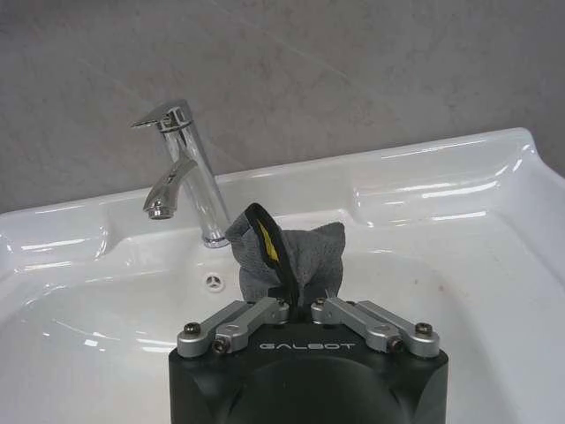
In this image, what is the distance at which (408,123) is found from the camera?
447 mm

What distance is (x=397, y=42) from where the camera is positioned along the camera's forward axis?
0.404 metres

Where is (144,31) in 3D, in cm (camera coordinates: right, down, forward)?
(-16.8, -22.9, 42.8)

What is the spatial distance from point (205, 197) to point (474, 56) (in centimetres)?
36.5

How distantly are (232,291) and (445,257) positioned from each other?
0.836 ft

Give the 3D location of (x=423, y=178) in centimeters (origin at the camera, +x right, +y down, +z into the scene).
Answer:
(18.4, -4.5, 43.7)

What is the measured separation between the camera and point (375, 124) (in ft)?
1.486

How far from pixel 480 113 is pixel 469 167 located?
0.072 meters

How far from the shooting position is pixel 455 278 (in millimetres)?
327

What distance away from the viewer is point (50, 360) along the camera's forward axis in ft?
1.425

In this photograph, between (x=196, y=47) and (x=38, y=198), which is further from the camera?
(x=38, y=198)

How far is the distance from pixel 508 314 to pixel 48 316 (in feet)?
1.749

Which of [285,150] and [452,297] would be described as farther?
[285,150]

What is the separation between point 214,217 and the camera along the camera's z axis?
0.456m

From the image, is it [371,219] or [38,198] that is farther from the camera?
[38,198]

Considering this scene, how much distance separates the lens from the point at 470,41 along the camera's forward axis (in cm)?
39.6

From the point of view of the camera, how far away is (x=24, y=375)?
41.0cm

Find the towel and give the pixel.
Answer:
(287, 256)
